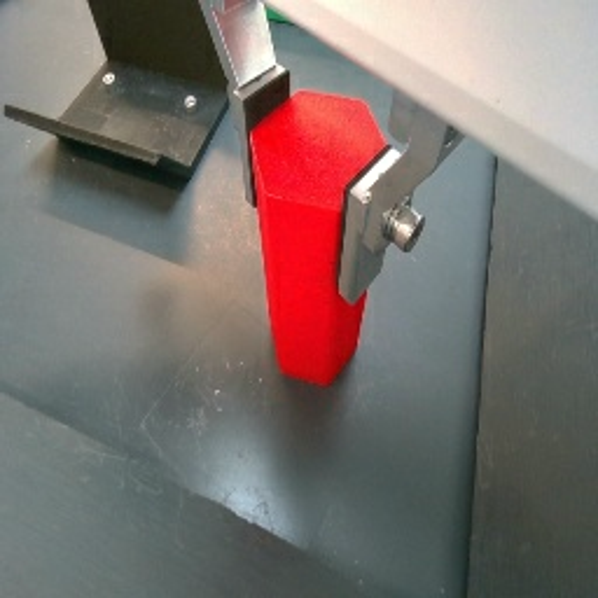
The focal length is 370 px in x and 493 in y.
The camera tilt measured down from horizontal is 57 deg.
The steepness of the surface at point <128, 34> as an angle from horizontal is 87 deg.
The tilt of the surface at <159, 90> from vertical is 87 deg.
